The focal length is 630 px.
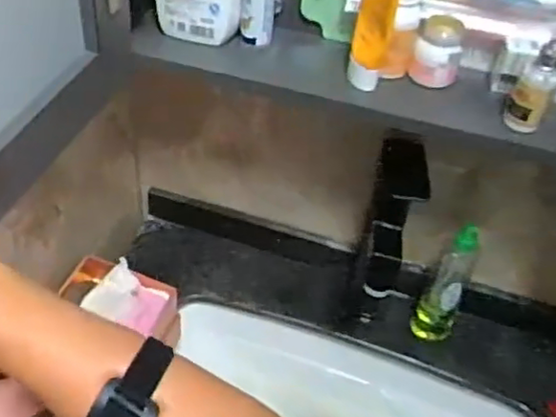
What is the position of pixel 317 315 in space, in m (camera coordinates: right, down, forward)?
(0.052, 0.150, 0.946)

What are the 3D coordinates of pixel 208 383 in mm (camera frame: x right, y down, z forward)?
(-44, 106, 397)

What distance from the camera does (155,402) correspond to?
14.84 inches

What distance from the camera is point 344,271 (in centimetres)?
90.7

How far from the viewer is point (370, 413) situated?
0.880m

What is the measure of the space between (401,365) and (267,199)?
0.275 m

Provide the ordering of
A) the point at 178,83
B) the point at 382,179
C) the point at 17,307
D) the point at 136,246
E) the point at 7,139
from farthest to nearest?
the point at 136,246
the point at 178,83
the point at 382,179
the point at 7,139
the point at 17,307

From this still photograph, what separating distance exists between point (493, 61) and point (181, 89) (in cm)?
41.0

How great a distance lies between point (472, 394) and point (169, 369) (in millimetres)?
564

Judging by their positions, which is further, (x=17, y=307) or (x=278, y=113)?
(x=278, y=113)

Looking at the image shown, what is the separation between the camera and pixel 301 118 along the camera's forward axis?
0.824 m

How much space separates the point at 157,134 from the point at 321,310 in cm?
34.4

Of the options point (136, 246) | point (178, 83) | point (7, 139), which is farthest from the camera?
point (136, 246)

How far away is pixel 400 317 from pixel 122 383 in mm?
568

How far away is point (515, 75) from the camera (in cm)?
58.2

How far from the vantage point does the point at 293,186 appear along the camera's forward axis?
2.896ft

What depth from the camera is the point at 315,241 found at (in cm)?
91.3

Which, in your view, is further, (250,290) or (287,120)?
(250,290)

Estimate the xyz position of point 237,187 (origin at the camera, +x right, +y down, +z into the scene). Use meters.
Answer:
(-0.059, -0.030, 0.921)

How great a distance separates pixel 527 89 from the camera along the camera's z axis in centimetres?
56.5

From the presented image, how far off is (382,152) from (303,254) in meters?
0.227

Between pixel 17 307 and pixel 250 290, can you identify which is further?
pixel 250 290

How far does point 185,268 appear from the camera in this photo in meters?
0.952
